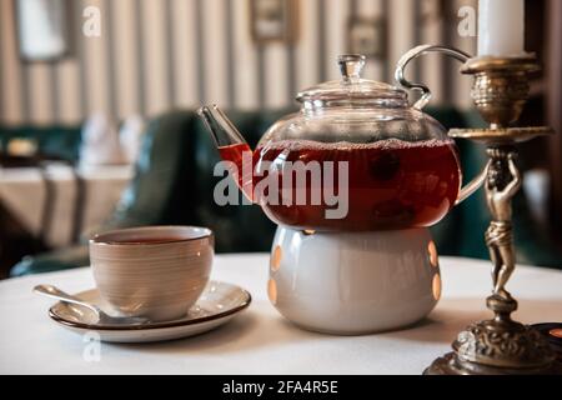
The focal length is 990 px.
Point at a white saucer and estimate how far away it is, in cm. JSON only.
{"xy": [156, 331], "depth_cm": 73.1}
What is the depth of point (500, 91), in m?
0.63
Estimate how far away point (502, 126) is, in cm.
64.1
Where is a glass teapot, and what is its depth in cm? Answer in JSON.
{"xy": [349, 158], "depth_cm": 73.5}
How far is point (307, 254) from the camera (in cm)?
76.5
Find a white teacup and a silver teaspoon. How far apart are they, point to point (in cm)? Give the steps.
White teacup: pixel (152, 269), depth ≈ 74.7 cm
Silver teaspoon: pixel (88, 305), depth ≈ 78.6 cm
Difference in the image plane ≈ 6.5 cm
Depth difference = 78.6 - 74.7 = 3.9 cm
Total distance = sqrt(difference in the image plane^2 + depth difference^2) = sqrt(6.5^2 + 3.9^2) = 7.6 cm
